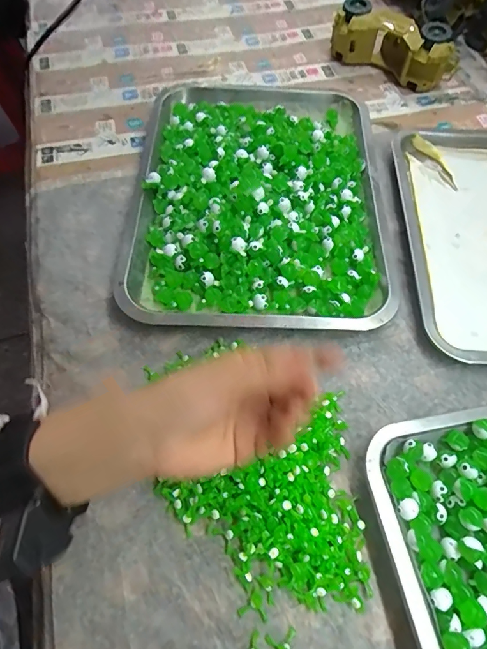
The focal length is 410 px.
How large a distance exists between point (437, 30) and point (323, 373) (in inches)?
19.10

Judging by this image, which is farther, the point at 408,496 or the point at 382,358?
the point at 382,358

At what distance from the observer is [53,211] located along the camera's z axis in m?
0.454

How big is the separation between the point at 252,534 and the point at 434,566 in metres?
0.128

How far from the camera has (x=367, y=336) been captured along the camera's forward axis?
1.256ft

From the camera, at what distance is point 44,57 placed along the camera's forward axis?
605 mm

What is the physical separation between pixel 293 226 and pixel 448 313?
0.557 ft

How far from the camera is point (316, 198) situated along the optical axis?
0.447 metres

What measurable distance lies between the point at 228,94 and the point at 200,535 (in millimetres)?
509

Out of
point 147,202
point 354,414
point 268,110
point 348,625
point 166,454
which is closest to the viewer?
point 166,454

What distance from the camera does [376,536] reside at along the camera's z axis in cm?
29.3

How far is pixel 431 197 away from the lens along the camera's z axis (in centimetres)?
46.4

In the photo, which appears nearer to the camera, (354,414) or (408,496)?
(408,496)

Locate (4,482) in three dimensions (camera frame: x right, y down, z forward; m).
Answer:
(-0.143, 0.095, 0.252)

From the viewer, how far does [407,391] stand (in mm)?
352

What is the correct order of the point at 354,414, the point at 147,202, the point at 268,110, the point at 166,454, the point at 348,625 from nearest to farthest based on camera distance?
1. the point at 166,454
2. the point at 348,625
3. the point at 354,414
4. the point at 147,202
5. the point at 268,110

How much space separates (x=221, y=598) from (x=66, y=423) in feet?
0.530

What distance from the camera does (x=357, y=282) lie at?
0.398m

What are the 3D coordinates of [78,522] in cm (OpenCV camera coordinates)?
(-12.0, 14.5, 30.3)

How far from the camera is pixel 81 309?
0.394 meters

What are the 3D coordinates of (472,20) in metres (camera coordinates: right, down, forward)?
(0.345, -0.456, 0.626)

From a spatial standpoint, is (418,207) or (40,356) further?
(418,207)

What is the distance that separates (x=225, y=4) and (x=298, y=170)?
41.7 centimetres
